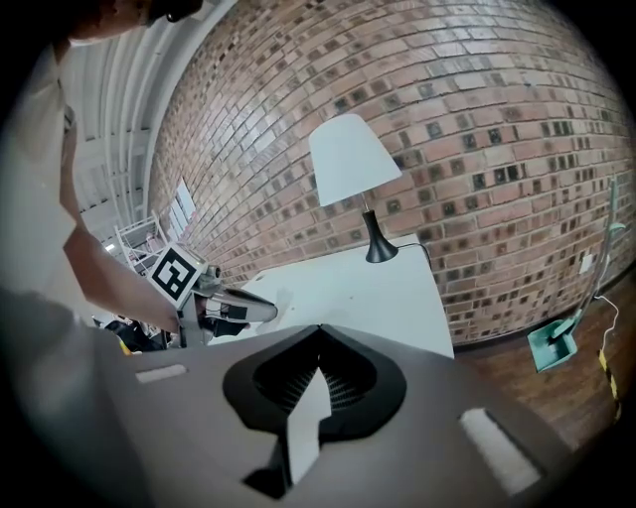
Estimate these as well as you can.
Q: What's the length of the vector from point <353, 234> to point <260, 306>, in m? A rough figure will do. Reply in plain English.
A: The straight-line distance between point <353, 234> and point <260, 306> is 0.42 meters.
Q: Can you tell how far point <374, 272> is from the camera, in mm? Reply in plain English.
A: The distance from the camera to point <374, 272> is 365 millimeters.
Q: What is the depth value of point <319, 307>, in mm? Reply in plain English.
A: Seen from the camera, point <319, 307> lies at a depth of 334 millimeters.
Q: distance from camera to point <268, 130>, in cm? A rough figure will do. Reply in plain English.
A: Point <268, 130> lies at roughly 48 centimeters from the camera.
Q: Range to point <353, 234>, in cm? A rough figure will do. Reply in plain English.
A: Point <353, 234> is at a depth of 55 centimeters.
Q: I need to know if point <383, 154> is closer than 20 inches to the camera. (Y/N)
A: Y.
